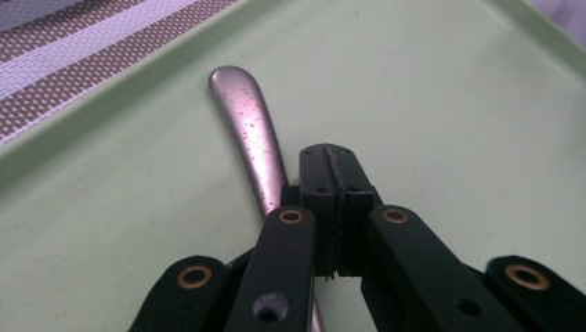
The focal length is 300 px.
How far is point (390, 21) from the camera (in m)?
0.160
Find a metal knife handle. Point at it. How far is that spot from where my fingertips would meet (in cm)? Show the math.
Where the fingertips would meet: at (319, 171), depth ~ 11.2 cm
Metal knife handle: at (250, 136), depth ~ 11.0 cm
Forward = object depth - fingertip depth = 11.0 - 11.2 = -0.2 cm
Right of the fingertips ~ -2.5 cm
Down from the fingertips ~ -1.3 cm
Distance = sqrt(forward**2 + right**2 + down**2) = sqrt((-0.2)**2 + (-2.5)**2 + (-1.3)**2) = 2.8 cm
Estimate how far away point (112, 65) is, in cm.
11.1
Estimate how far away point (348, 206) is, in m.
0.076
